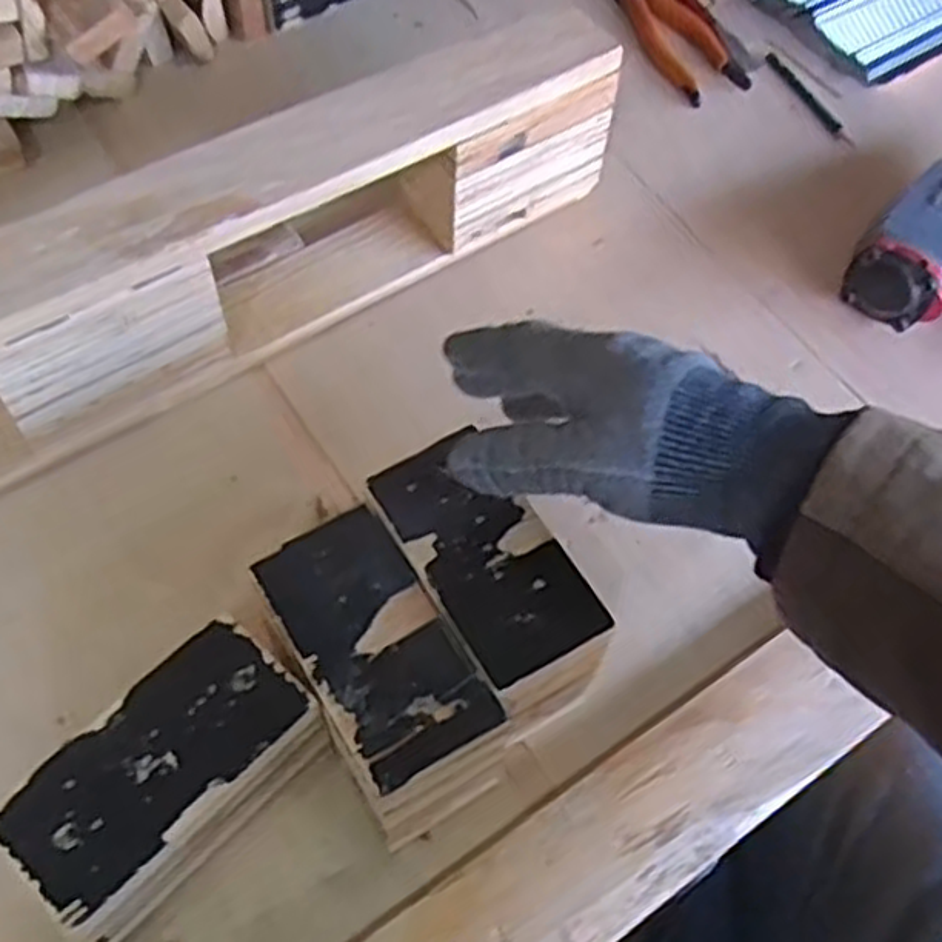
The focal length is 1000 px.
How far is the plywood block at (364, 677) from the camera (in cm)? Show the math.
Opposite edges: (316, 527), (464, 807)
Actual size parallel to the image plane ≈ 13.9 cm
Apparent size = √((464 - 316)² + (807 - 527)²) = 317 px
Depth = focal length · actual size / apparent size = 1000 · 13.9 / 317 = 43.8 cm
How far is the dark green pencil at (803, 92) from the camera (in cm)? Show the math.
Opposite edges: (766, 54), (849, 143)
Actual size parallel to the image plane ≈ 8.8 cm
Apparent size = √((849 - 766)² + (143 - 54)²) = 122 px
Depth = focal length · actual size / apparent size = 1000 · 8.8 / 122 = 72.1 cm
